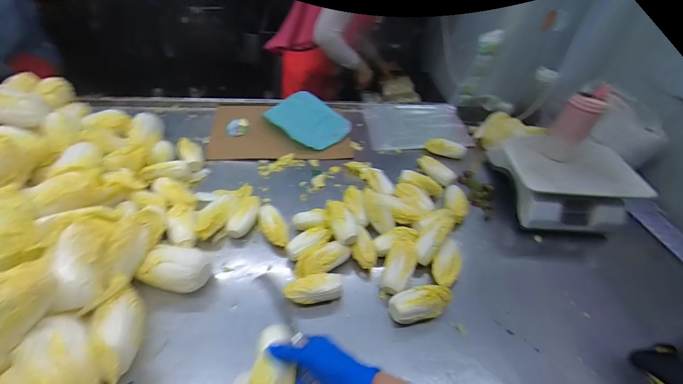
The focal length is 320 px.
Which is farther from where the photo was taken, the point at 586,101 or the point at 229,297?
the point at 586,101

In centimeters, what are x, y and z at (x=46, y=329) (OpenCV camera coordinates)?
(-40.0, 18.6, 43.5)

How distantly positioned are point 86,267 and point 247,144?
549mm

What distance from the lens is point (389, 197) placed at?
0.764 meters

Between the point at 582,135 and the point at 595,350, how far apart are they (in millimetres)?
462

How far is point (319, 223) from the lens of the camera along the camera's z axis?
71.6 cm

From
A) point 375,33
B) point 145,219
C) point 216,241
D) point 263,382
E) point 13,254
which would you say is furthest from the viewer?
point 375,33

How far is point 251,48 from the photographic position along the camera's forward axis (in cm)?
237.8

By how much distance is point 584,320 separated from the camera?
2.047ft

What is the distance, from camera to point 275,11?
1.872 m

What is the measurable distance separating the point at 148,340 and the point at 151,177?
1.320 feet

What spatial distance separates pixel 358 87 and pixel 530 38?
649mm

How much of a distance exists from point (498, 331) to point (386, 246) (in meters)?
0.268

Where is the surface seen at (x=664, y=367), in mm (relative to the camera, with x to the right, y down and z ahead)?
(603, 327, 597)

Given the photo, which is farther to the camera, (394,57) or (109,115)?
(394,57)

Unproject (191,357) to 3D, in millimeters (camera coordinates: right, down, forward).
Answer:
(-253, 279, 538)

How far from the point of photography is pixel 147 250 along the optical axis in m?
0.605

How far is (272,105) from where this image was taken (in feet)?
3.608

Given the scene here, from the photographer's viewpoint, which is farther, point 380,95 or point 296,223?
point 380,95

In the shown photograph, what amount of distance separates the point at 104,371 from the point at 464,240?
764mm

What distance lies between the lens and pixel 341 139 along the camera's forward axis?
3.307ft

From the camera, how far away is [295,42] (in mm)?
1222

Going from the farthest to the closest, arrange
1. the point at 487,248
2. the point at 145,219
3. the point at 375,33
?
the point at 375,33
the point at 487,248
the point at 145,219
